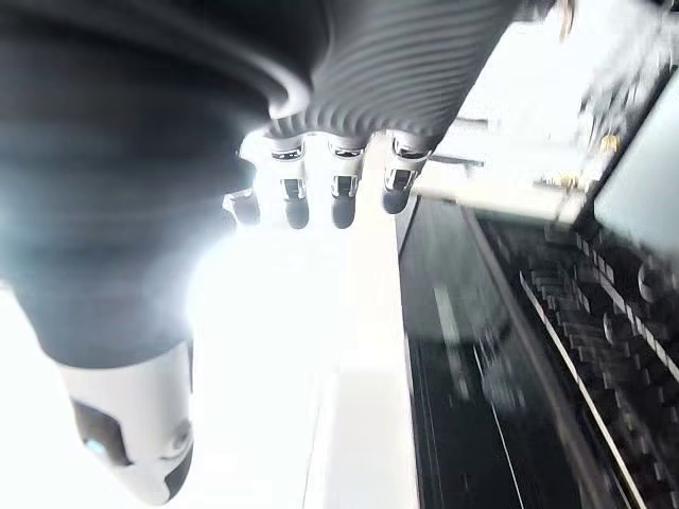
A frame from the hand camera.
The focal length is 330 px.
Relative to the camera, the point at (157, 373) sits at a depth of 6.7 cm.
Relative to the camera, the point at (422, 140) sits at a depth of 10.6 cm.
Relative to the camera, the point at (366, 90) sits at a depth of 7.7 cm.
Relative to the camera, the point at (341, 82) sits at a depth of 7.3 cm.
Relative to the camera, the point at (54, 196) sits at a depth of 4.6 cm.
